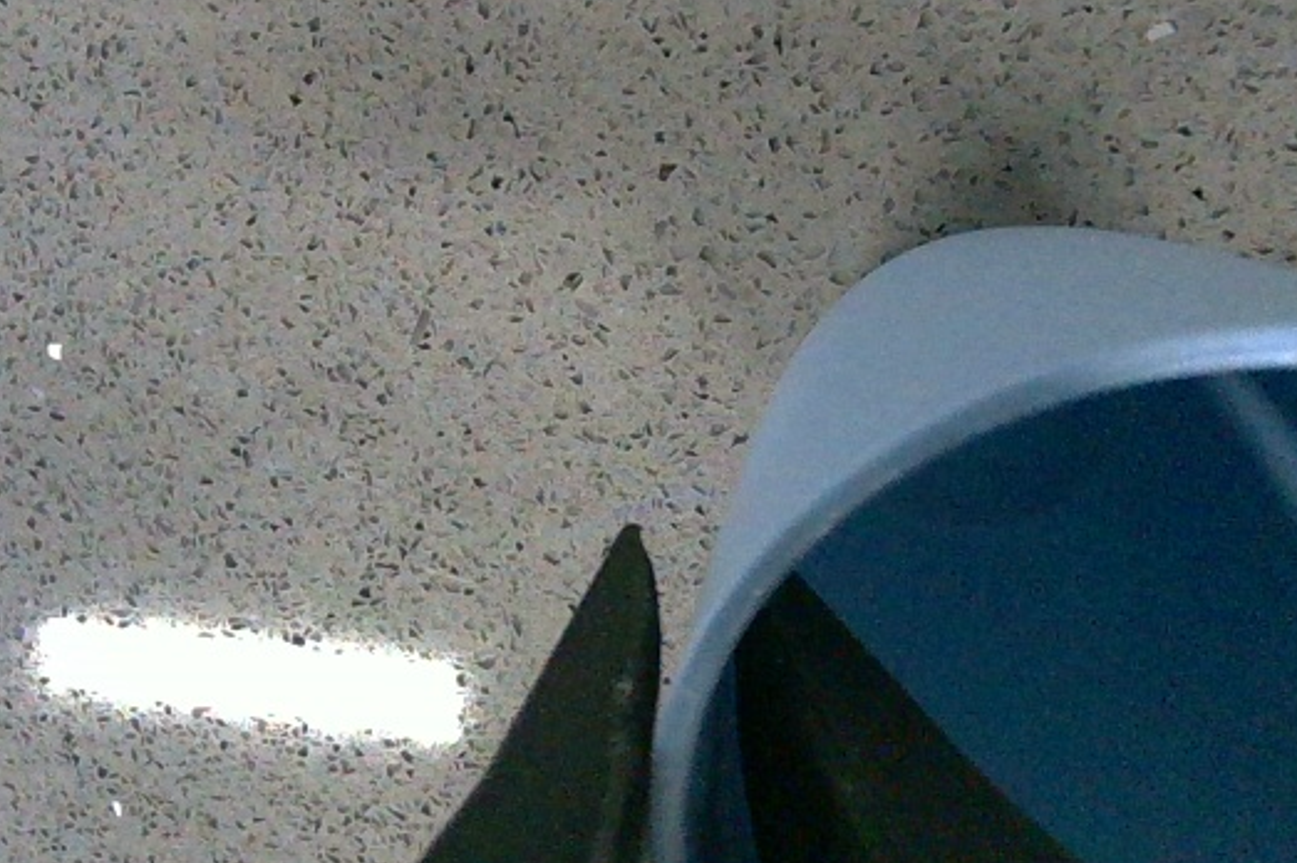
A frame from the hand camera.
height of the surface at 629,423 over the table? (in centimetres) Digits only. 0.0
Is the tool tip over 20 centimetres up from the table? no
